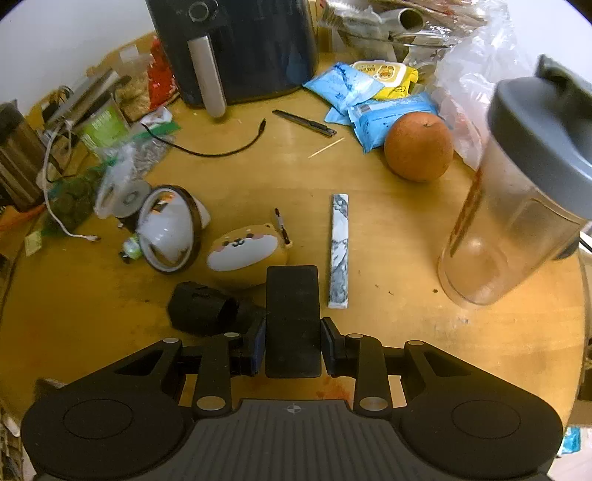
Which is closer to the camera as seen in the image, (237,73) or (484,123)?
(484,123)

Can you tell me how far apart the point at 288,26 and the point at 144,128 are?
303mm

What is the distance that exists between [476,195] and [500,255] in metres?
0.041

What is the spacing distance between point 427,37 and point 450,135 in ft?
0.634

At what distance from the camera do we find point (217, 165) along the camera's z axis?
0.348 metres

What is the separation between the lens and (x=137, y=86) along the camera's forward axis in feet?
1.713

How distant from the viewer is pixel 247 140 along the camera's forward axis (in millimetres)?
366

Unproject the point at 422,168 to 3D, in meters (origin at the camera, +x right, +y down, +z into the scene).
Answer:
(0.133, -0.092, 0.254)

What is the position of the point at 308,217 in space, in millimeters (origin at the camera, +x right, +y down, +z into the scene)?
(16, -40, 281)

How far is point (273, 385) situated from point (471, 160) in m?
0.326

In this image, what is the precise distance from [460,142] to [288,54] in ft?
0.948

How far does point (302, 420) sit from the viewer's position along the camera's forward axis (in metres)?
0.053

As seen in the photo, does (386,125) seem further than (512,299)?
Yes

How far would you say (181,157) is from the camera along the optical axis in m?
0.374

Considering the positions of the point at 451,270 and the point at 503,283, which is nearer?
the point at 503,283

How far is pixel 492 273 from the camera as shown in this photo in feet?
0.515

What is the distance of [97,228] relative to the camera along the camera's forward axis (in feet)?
1.093

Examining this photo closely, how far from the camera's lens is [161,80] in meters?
0.448

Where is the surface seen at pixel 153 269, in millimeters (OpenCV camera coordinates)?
(-154, 14, 280)

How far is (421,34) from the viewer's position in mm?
264

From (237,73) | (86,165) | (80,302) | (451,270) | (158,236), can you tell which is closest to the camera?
(451,270)

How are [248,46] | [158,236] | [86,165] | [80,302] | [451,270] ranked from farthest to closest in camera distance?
[86,165]
[248,46]
[80,302]
[158,236]
[451,270]

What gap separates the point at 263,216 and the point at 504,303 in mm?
261
